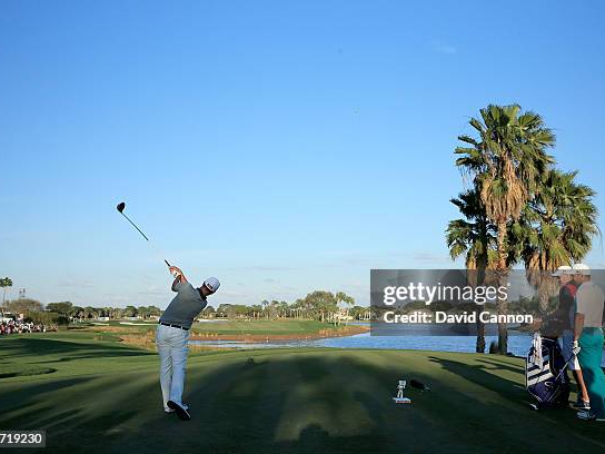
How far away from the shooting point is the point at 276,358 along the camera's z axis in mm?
19947

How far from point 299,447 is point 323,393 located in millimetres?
4411

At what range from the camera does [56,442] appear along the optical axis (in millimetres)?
7790

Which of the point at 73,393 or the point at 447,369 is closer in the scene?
the point at 73,393

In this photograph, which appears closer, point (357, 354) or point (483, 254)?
point (357, 354)

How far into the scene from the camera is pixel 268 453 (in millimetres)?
7309

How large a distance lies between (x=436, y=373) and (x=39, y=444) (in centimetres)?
1045

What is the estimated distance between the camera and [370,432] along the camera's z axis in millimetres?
8537

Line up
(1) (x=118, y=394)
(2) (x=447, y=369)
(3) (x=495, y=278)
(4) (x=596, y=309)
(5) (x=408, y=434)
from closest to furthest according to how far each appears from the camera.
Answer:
(5) (x=408, y=434) → (4) (x=596, y=309) → (1) (x=118, y=394) → (2) (x=447, y=369) → (3) (x=495, y=278)

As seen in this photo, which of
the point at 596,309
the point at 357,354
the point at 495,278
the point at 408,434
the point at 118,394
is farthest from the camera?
the point at 495,278

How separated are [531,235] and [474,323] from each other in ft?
32.2

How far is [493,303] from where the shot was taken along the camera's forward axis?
35.9 meters

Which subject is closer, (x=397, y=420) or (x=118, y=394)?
(x=397, y=420)

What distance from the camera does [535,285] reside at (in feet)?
113

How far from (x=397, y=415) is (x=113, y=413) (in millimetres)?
4375

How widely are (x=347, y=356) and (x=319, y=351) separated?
14.4 ft

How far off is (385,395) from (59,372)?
12.7 meters

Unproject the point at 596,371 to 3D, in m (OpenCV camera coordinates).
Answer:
(4.62, 2.26, 9.90)

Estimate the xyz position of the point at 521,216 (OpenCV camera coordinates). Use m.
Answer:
(12.05, -0.58, 34.84)

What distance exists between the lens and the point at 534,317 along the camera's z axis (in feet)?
37.8

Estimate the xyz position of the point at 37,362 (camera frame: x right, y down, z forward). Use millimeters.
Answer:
(-11109, 5662, 26697)

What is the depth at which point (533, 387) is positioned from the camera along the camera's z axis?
10.8 meters

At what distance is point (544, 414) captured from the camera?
33.6 ft
